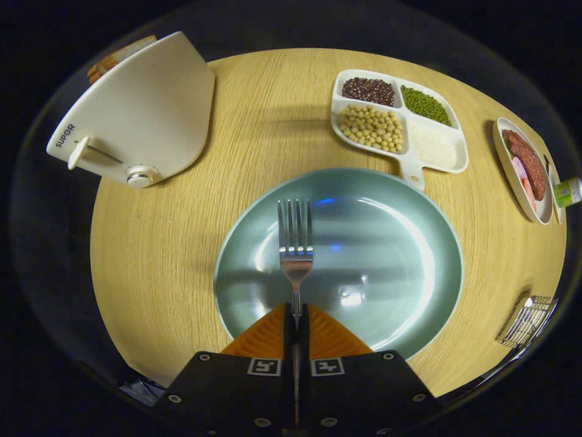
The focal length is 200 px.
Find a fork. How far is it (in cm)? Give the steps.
Position in the image: (296, 254)
Edges: (280, 264), (312, 263)
Span in the image = √((312 - 280)² + (264 - 263)²) = 32 px
Real span ≈ 2.3 cm
Depth = focal length × real span / span in the image = 200 × 2.3 / 32 = 14.4 cm
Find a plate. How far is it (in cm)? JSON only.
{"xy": [382, 281], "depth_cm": 15.8}
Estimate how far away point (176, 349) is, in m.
0.172
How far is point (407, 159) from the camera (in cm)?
15.8
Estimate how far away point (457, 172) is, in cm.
15.5
